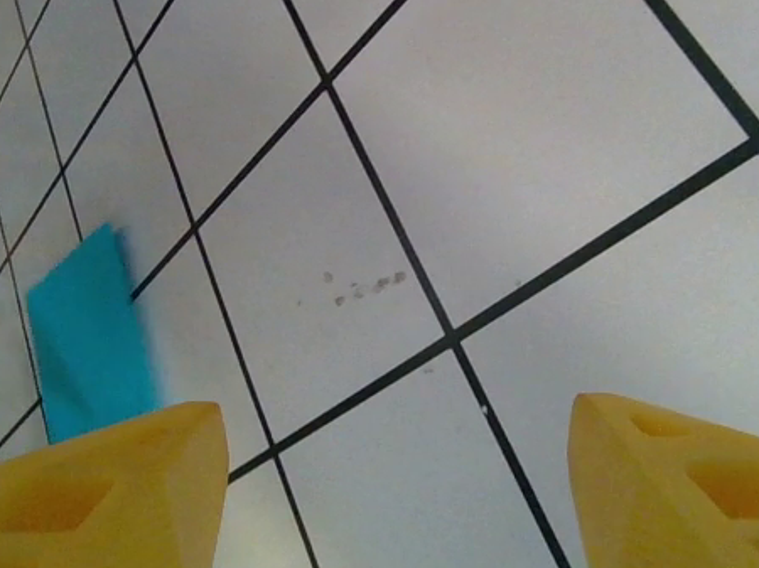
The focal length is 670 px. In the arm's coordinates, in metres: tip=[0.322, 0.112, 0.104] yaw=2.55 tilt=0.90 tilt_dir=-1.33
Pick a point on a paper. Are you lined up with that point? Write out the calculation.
Paper: pixel (93, 326)
Going straight down, the gripper lands at: (653, 351)
Offset right in the image: about -0.284 m
Offset up in the image: about -0.010 m, after correcting for the viewing angle (in raw pixels, the point is above the landing spot)
Image right, in the arm's axes = (cos(yaw), sin(yaw)) = (cos(2.55), sin(2.55)) = (-0.830, 0.558)
Image up, in the arm's axes = (-sin(yaw), cos(yaw)) = (-0.558, -0.830)
Move = offset right * image right + offset up * image up = -0.284 * (-0.830, 0.558) + (-0.010) * (-0.558, -0.830) = (0.241, -0.150) m
Target = tip + move = (0.322, 0.112) + (0.241, -0.150) = (0.563, -0.038) m
Distance to move = sqrt(0.241^2 + (-0.150)^2) = 0.284 m
Lined up (within 0.02 m)? 0.284 >= 0.02, so no
